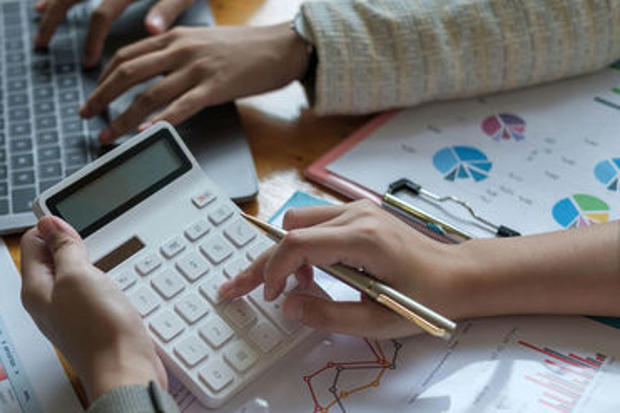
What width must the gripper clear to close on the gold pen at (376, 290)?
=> 0.9 cm
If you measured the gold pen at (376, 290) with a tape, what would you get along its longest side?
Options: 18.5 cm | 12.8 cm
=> 12.8 cm
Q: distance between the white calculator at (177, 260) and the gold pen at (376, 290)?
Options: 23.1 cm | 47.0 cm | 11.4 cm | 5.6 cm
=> 11.4 cm
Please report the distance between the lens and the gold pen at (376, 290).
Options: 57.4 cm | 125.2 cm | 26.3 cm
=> 57.4 cm
